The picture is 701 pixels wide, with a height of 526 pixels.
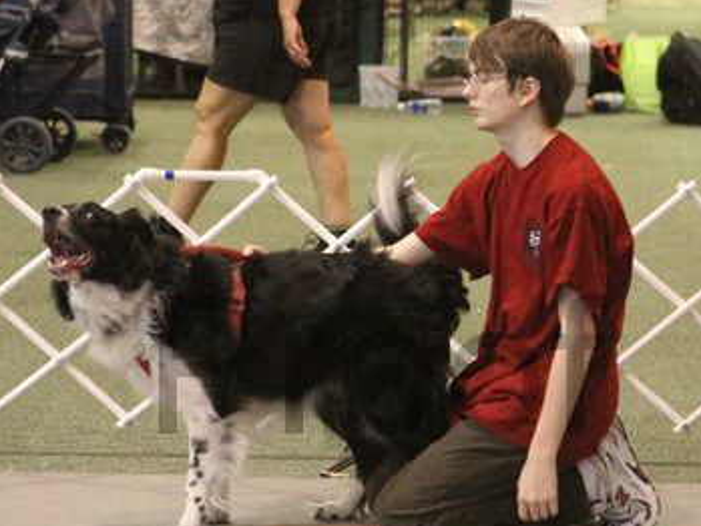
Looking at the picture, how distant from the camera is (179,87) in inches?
446

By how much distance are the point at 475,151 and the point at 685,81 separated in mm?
1466

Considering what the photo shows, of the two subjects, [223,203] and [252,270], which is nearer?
[252,270]

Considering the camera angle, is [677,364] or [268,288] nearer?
[268,288]

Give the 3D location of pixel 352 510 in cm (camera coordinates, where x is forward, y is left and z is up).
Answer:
(419, 0, -49)

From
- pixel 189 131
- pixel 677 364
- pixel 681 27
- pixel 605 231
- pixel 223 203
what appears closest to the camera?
pixel 605 231

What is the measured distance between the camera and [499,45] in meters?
3.90

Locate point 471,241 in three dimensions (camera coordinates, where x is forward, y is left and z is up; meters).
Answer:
(4.06, -0.23, 0.04)

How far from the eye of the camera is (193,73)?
11.3 meters

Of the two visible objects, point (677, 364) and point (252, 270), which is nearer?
point (252, 270)

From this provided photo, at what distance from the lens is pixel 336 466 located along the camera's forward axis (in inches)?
178

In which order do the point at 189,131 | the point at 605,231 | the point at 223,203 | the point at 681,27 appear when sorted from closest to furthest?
1. the point at 605,231
2. the point at 223,203
3. the point at 189,131
4. the point at 681,27

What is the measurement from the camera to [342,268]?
4.04 meters

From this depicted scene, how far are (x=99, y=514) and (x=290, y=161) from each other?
503 cm

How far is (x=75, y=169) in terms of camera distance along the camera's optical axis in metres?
8.73

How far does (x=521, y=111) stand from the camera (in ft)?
12.8

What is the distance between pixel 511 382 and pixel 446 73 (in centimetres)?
747

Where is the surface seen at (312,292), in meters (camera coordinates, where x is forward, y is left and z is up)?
(4.00, 0.07, -0.05)

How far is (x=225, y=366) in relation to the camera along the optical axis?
156 inches

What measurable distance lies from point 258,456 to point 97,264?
3.21ft

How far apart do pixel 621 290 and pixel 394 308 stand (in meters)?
0.43

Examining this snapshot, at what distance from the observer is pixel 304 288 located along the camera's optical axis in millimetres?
4002

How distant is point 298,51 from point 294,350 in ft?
6.74
